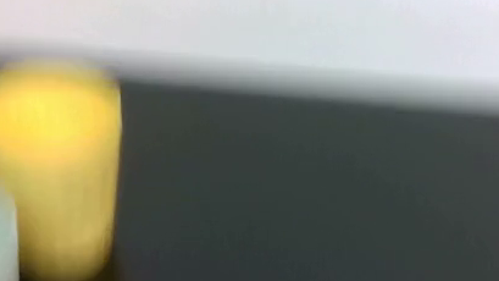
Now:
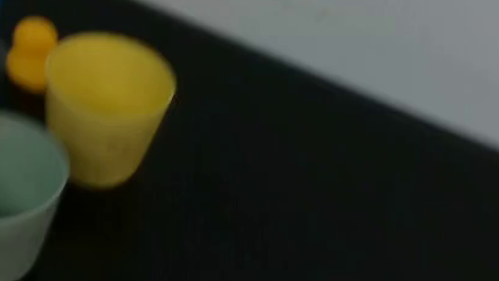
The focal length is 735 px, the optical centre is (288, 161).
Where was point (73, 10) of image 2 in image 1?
hidden
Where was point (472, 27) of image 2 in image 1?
out of view
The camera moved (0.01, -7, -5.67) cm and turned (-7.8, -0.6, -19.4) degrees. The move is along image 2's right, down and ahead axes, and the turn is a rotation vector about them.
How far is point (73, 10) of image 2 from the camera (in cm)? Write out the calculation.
Same point in image 1: hidden, so can't triangulate
Estimated depth ≈ 66.2 cm
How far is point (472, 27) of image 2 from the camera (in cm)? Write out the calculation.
Same point in image 1: out of view, so can't triangulate
Estimated depth ≈ 69.2 cm
